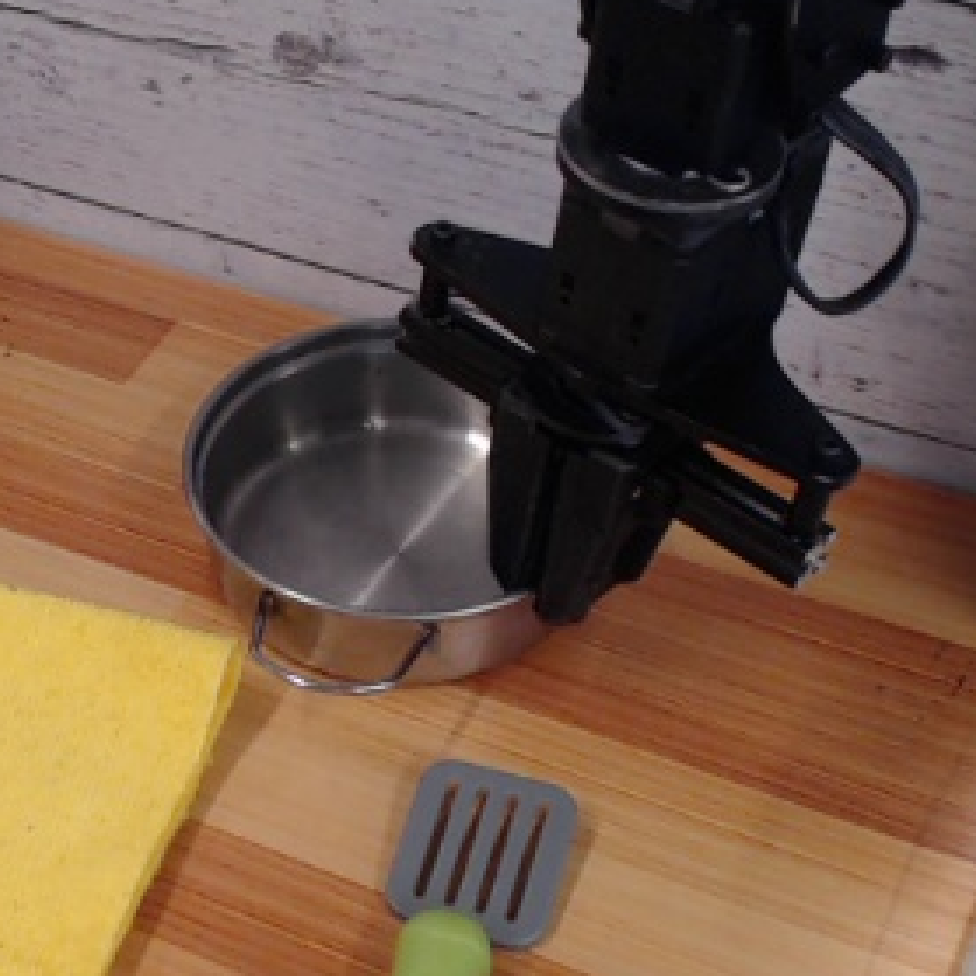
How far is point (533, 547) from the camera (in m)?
0.451
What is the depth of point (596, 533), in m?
0.426
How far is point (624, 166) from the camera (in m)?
0.377
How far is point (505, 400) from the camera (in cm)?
42.7
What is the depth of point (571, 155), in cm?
37.9
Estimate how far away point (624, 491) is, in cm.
41.4
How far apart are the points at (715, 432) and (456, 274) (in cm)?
6.5
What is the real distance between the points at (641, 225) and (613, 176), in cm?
1.3
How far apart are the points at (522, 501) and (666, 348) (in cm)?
5.3
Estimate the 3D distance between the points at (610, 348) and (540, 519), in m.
0.053
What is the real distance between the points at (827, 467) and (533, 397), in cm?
6.2
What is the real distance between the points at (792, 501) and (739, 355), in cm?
3.3
